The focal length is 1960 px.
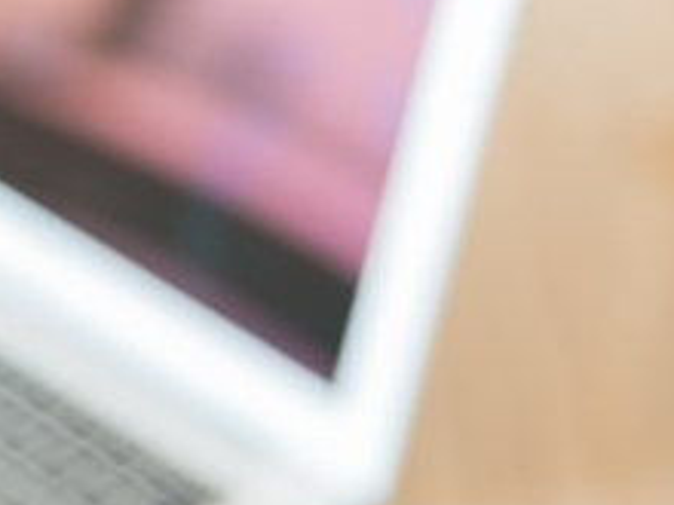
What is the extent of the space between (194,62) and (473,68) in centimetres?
13

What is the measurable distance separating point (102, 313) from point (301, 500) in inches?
5.1

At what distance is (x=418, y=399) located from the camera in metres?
0.88

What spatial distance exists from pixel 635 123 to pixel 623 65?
0.18 ft

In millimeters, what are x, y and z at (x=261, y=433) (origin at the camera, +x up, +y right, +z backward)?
(-76, -31, -828)

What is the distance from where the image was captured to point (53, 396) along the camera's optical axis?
83cm

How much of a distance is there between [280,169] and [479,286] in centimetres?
17

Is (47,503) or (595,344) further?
(595,344)

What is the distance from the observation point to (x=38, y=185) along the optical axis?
34.7 inches

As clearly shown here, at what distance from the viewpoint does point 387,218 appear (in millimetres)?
790

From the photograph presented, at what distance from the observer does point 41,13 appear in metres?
0.87

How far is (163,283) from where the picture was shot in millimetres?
852

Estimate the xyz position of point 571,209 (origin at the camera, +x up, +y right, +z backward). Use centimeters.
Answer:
(2, 12, -100)

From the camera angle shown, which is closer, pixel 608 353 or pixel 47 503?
pixel 47 503

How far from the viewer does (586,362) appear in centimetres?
91

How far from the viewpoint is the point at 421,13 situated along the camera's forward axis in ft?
2.56

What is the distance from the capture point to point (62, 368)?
851 millimetres

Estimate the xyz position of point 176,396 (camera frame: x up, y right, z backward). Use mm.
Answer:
(-62, -69, -846)

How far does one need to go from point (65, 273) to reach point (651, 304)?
0.91 ft

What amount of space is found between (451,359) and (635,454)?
0.10 m
